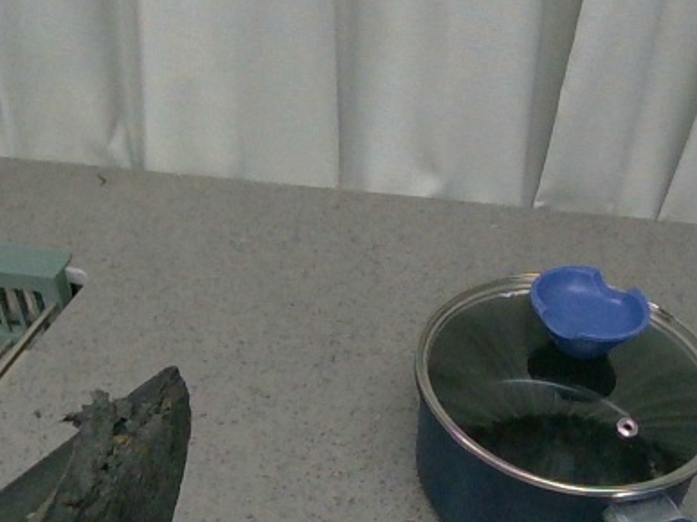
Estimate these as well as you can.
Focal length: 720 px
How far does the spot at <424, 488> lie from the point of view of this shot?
Approximately 41cm

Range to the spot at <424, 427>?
Approximately 38cm

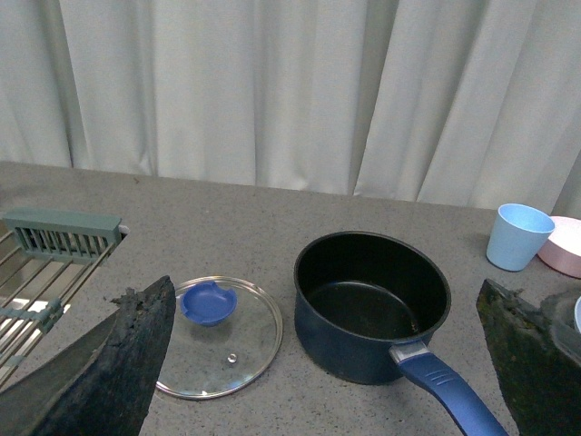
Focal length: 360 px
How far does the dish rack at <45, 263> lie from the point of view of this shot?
Approximately 60cm

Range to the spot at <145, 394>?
Approximately 8cm

